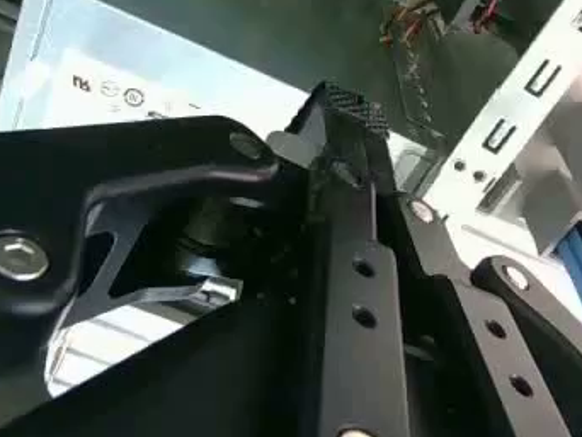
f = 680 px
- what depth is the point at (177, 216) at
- About 108 millimeters
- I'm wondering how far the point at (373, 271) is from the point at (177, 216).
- About 32 millimeters
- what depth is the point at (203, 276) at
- About 112 millimeters
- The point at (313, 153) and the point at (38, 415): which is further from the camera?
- The point at (313, 153)
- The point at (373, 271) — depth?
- About 98 millimeters
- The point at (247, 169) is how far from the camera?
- About 110 millimeters
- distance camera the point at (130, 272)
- About 106 millimeters
